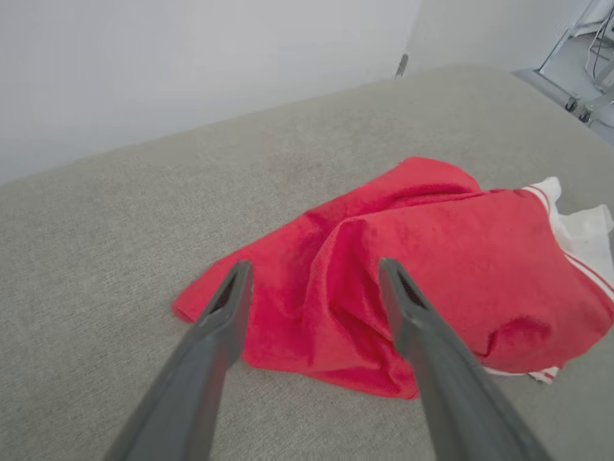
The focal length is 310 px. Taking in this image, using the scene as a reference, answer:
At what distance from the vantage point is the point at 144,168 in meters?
0.32

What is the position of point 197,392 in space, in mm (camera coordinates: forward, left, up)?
(64, 22, -32)

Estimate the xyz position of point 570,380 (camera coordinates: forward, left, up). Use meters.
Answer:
(0.257, -0.227, -0.130)

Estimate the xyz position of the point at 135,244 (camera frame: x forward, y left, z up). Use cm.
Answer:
(26.4, 14.2, -1.1)

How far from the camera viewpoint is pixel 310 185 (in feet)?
1.04

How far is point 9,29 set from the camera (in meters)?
0.29

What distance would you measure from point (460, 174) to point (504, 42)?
109.0 cm

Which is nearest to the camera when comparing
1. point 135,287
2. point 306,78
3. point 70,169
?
point 135,287

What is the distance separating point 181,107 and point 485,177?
42.9cm

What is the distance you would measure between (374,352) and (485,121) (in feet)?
1.29

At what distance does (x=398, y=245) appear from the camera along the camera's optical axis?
20.4cm

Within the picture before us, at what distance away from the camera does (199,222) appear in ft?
0.93

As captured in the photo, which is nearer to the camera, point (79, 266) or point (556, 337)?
point (556, 337)

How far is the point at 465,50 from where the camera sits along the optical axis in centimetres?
89.9

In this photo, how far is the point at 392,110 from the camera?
0.42 m

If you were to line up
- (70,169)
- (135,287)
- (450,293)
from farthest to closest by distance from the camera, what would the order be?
(70,169), (135,287), (450,293)

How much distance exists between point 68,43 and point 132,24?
0.226 feet

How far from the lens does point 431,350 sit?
0.225 ft

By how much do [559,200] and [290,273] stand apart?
0.35 metres

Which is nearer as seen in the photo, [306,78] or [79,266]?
[79,266]

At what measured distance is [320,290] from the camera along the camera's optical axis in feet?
0.64

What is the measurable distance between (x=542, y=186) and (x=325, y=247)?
21.9 cm
